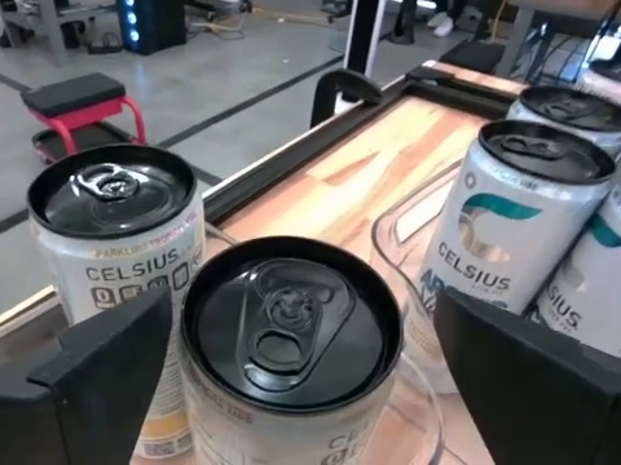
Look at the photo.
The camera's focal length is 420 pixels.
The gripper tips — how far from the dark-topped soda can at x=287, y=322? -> That's about 0.8 cm.
